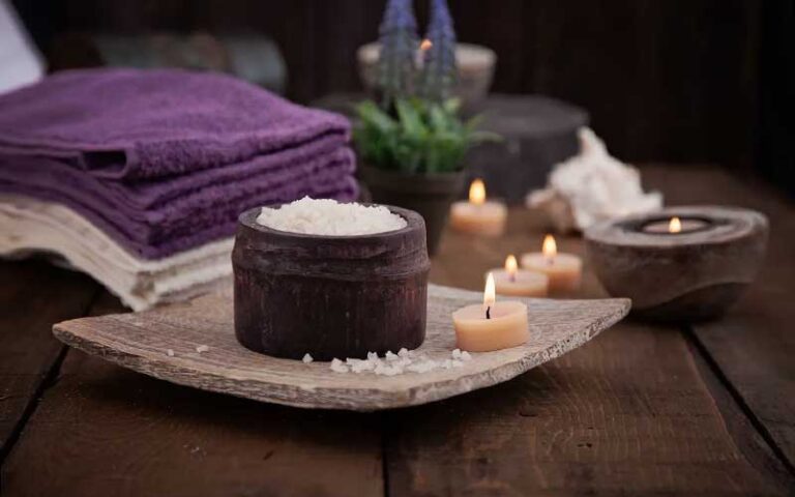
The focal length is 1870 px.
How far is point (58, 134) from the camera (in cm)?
118.9
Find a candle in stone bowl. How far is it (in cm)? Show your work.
Position in the image: (678, 260)
Edges: (591, 266), (763, 252)
Size in pixels = √((763 − 591)² + (266 − 252)²) = 173 px
Real size ≈ 10.5 cm
Depth = focal length × real size ÷ size in pixels = 1870 × 10.5 ÷ 173 = 113.5 cm
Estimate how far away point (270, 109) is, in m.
1.267
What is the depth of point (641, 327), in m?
1.157
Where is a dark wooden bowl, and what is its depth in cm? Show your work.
Position in the image: (329, 290)
Edges: (234, 290), (427, 288)
Size in pixels = √((427 − 234)² + (290 − 288)²) = 193 px
Real size ≈ 10.1 cm
Depth = focal length × real size ÷ size in pixels = 1870 × 10.1 ÷ 193 = 97.9 cm
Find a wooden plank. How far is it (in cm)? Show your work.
Position in the image: (315, 380)
Edges: (66, 343), (625, 314)
Size in pixels = √((625 − 66)² + (343 − 314)²) = 560 px
Real size ≈ 29.4 cm
Depth = focal length × real size ÷ size in pixels = 1870 × 29.4 ÷ 560 = 98.2 cm
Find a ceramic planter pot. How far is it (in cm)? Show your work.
Position in the image: (417, 196)
Edges: (360, 171), (449, 209)
Size in pixels = √((449 − 360)² + (209 − 171)²) = 97 px
Real size ≈ 6.7 cm
Depth = focal length × real size ÷ size in pixels = 1870 × 6.7 ÷ 97 = 129.2 cm
